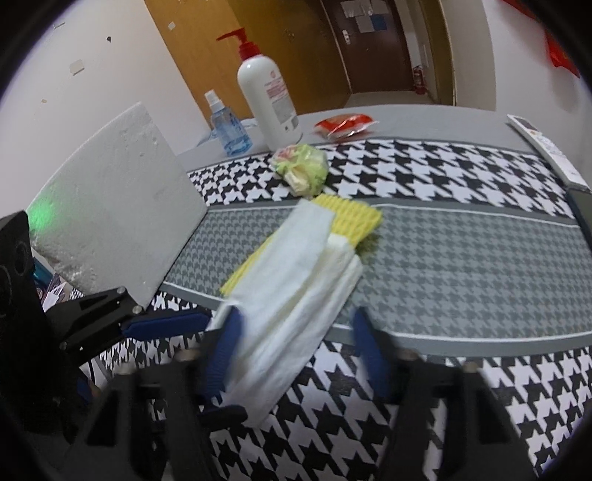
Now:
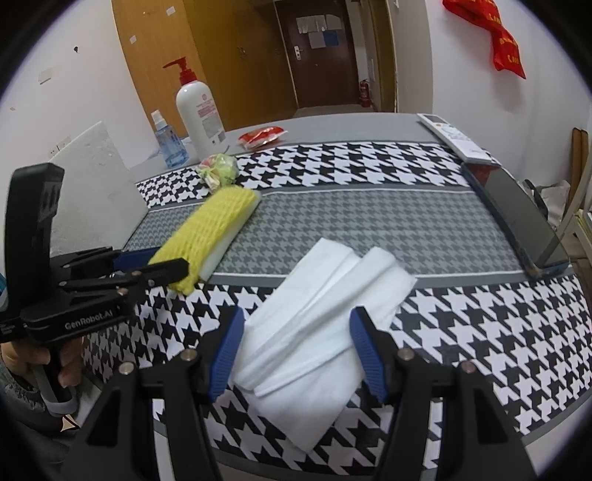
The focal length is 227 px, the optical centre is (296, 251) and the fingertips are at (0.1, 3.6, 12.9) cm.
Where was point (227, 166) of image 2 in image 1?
[316, 162]
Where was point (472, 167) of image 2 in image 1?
[576, 195]
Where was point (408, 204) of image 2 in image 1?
[531, 239]
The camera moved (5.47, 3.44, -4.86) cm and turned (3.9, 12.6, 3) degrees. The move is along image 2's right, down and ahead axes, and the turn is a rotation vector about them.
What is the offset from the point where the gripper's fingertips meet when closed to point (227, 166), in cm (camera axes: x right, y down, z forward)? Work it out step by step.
Match in image 1: (316, 162)
Lens distortion: too large to triangulate
Depth ≈ 25.6 cm
Right of the camera ≈ -8.5 cm
Down from the camera ≈ -10.5 cm
Offset = (right, down, depth) - fingertips = (-8.5, -10.5, 25.6) - (0.1, 3.6, 12.9) = (-8.6, -14.1, 12.7) cm
If I closed now, would that point be between the fingertips? no
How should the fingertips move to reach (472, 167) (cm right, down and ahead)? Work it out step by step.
Match in image 1: (576, 195)
Lens distortion: too large to triangulate
Depth ≈ 19.8 cm
Right of the camera ≈ 21.2 cm
Down from the camera ≈ -10.1 cm
Offset = (right, down, depth) - fingertips = (21.2, -10.1, 19.8) - (0.1, 3.6, 12.9) = (21.1, -13.7, 6.9) cm
If I closed now, would that point be between the fingertips? no
